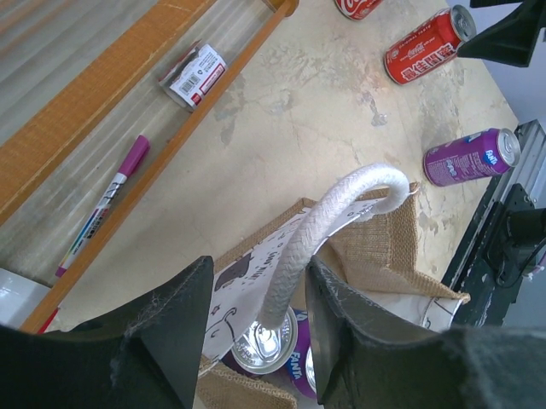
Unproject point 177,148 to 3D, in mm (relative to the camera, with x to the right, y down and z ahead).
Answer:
(-97, -57, 322)

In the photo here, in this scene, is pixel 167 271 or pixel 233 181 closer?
pixel 167 271

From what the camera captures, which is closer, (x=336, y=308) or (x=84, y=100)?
(x=336, y=308)

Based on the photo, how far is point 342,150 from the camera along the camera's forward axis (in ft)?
1.48

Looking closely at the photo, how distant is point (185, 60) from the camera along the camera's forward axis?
0.34 m

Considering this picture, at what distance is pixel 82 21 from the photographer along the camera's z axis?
1.032 feet

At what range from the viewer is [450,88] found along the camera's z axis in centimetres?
60.3

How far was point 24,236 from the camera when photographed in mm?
268

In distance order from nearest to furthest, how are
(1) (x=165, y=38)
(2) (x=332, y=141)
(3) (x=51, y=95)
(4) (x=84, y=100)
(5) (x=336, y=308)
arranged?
(5) (x=336, y=308), (4) (x=84, y=100), (1) (x=165, y=38), (3) (x=51, y=95), (2) (x=332, y=141)

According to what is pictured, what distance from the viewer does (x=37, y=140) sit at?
0.15 metres

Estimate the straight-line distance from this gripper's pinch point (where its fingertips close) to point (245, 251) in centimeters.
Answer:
20.5

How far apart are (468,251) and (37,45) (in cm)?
63.6

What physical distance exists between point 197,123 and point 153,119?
44 mm

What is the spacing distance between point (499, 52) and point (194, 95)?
361 millimetres

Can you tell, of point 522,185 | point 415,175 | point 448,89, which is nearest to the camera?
point 415,175

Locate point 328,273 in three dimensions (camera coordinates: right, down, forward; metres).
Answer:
(0.019, 0.024, 0.120)

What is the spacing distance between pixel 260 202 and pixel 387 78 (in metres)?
0.31

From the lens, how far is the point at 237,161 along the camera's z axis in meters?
0.37

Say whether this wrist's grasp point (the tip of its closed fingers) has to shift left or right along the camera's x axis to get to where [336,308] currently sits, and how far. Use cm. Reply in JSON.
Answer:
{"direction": "right", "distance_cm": 2.4}

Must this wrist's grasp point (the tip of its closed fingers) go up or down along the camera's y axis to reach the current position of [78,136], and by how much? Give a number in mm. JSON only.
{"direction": "up", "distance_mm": 59}

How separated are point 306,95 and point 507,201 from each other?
1.492ft

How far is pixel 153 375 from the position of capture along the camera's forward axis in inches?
2.91

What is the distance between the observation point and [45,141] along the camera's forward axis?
150 mm

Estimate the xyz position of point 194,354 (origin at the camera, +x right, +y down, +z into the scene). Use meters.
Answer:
(-0.028, 0.050, 0.111)

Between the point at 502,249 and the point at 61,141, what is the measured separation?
26.11 inches

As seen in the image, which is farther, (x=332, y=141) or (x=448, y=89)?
(x=448, y=89)

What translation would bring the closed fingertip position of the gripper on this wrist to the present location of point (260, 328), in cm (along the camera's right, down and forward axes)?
(-0.4, 6.0, 8.4)
